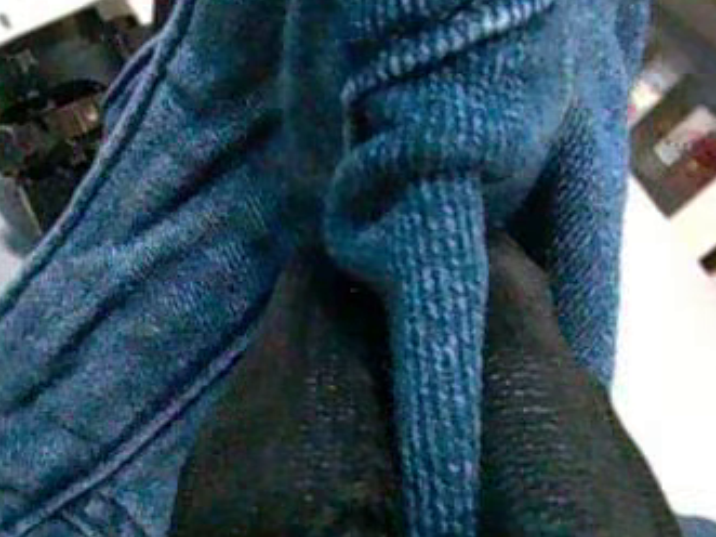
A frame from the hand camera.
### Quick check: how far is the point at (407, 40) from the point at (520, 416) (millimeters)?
31 mm or so.

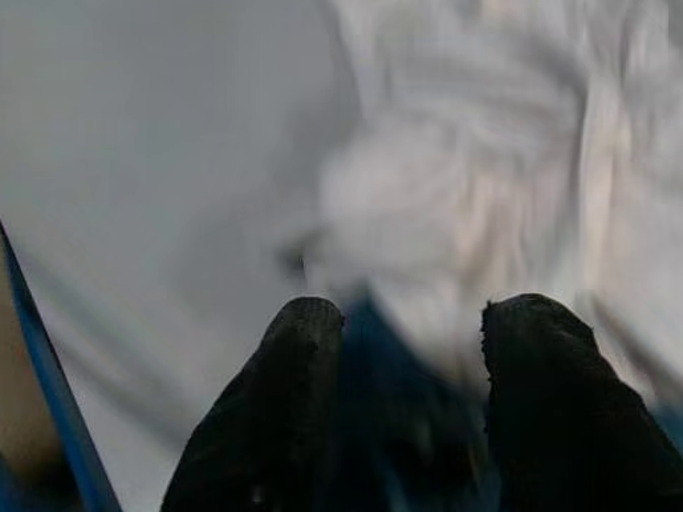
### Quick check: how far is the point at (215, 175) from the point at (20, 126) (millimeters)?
97 mm or so.

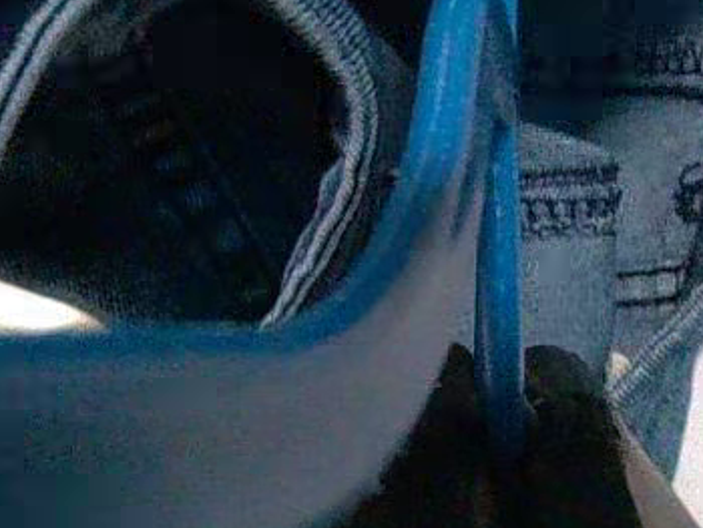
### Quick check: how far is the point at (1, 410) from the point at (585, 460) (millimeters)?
46 mm or so.

